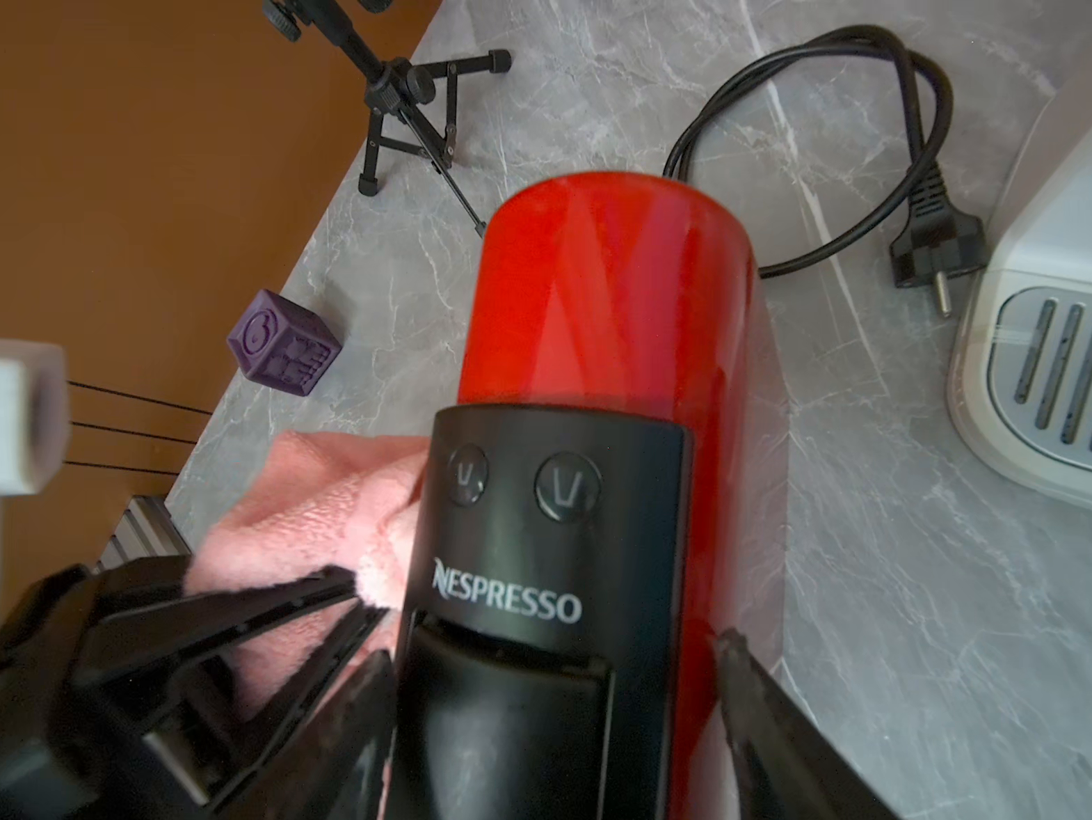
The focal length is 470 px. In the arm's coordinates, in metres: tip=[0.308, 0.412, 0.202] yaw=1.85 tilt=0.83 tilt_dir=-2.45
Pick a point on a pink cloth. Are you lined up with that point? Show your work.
Pink cloth: at (330, 506)
Going straight down, the gripper lands at: (561, 675)
Gap right in the image ≈ -0.077 m
Gap up in the image ≈ 0.033 m
Image right, in the arm's axes = (cos(yaw), sin(yaw)) = (cos(1.85), sin(1.85)) = (-0.276, 0.961)
Image up, in the arm's axes = (-sin(yaw), cos(yaw)) = (-0.961, -0.276)
Move = gap right × image right + gap up × image up = -0.077 × (-0.276, 0.961) + 0.033 × (-0.961, -0.276) = (-0.010, -0.083) m
New position = tip + move = (0.308, 0.412) + (-0.010, -0.083) = (0.298, 0.329) m
Length of the move = √((-0.010)² + (-0.083)²) = 0.084 m
Lined up (within 0.02 m)? 0.084 ≥ 0.02, so no
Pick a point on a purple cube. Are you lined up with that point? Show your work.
Purple cube: at (284, 346)
Going straight down, the gripper lands at: (561, 675)
Gap right in the image ≈ -0.308 m
Gap up in the image ≈ 0.170 m
Image right, in the arm's axes = (cos(yaw), sin(yaw)) = (cos(1.85), sin(1.85)) = (-0.276, 0.961)
Image up, in the arm's axes = (-sin(yaw), cos(yaw)) = (-0.961, -0.276)
Move = gap right × image right + gap up × image up = -0.308 × (-0.276, 0.961) + 0.170 × (-0.961, -0.276) = (-0.078, -0.343) m
New position = tip + move = (0.308, 0.412) + (-0.078, -0.343) = (0.230, 0.069) m
Length of the move = √((-0.078)² + (-0.343)²) = 0.352 m
Lined up (within 0.02 m)? 0.352 ≥ 0.02, so no
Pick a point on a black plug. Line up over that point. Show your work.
Black plug: at (937, 248)
Going straight down, the gripper lands at: (561, 675)
Gap right in the image ≈ 0.129 m
Gap up in the image ≈ 0.155 m
Image right, in the arm's axes = (cos(yaw), sin(yaw)) = (cos(1.85), sin(1.85)) = (-0.276, 0.961)
Image up, in the arm's axes = (-sin(yaw), cos(yaw)) = (-0.961, -0.276)
Move = gap right × image right + gap up × image up = 0.129 × (-0.276, 0.961) + 0.155 × (-0.961, -0.276) = (-0.185, 0.081) m
New position = tip + move = (0.308, 0.412) + (-0.185, 0.081) = (0.123, 0.493) m
Length of the move = √((-0.185)² + 0.081²) = 0.202 m
Lined up before moving (within 0.02 m)? 0.202 ≥ 0.02, so no
